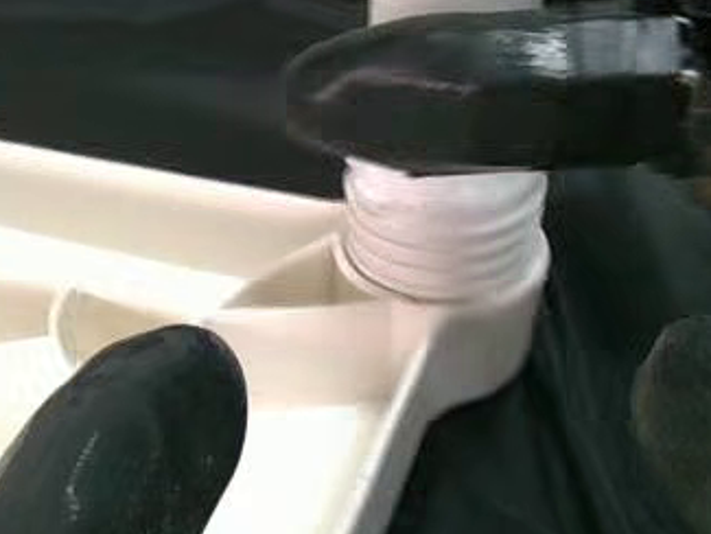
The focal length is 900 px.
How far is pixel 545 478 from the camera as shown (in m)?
0.199

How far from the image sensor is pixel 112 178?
0.792ft

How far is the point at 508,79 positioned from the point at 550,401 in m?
0.102

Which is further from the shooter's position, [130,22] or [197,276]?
[130,22]

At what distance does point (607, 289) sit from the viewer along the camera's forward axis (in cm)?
24.8

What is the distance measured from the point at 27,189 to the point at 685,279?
0.610 ft

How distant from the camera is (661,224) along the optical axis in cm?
26.4

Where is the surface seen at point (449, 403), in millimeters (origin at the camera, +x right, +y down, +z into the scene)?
(23, 33, 213)

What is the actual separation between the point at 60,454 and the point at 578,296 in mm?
197

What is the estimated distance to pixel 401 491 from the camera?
195 millimetres

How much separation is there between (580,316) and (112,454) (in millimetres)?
189

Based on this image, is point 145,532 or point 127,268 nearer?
point 145,532

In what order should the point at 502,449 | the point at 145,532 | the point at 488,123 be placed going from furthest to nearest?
the point at 502,449
the point at 488,123
the point at 145,532

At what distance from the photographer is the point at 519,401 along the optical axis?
217 mm

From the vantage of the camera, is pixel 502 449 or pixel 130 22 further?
pixel 130 22

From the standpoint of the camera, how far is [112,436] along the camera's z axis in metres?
0.072

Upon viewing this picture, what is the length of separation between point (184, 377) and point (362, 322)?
117 millimetres

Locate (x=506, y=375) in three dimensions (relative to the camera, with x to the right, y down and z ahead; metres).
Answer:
(0.037, 0.027, 0.219)

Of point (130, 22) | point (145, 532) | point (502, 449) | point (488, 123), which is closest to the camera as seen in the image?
point (145, 532)

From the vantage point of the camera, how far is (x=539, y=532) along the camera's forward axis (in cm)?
18.8

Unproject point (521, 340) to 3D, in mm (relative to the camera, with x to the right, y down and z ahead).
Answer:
(41, 18, 217)

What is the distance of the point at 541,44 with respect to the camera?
14.0 centimetres

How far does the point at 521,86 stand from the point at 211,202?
11.8cm
